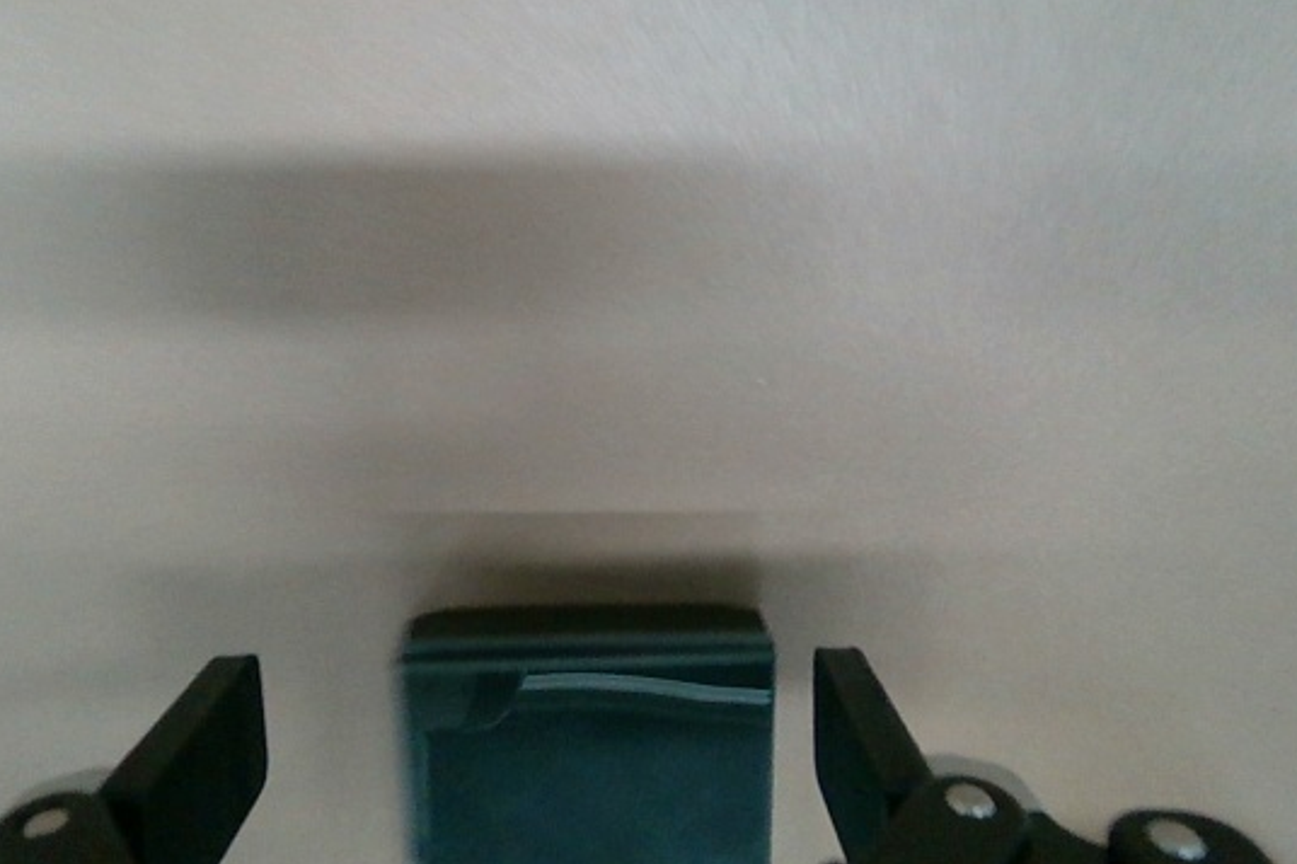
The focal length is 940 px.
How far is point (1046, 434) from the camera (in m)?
0.184
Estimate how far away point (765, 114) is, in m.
0.170
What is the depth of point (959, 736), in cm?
19.8
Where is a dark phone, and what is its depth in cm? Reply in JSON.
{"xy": [586, 763], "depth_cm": 17.6}
